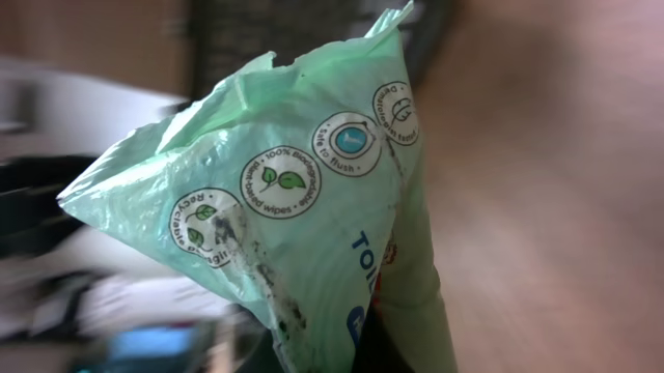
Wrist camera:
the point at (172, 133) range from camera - 97 mm.
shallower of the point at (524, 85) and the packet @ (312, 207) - The packet @ (312, 207).
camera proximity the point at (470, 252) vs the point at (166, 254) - The point at (166, 254).
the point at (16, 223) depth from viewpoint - 219 mm.
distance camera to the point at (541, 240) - 255 mm.
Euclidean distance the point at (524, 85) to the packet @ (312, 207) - 287 mm.
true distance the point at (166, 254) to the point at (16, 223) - 216 mm.
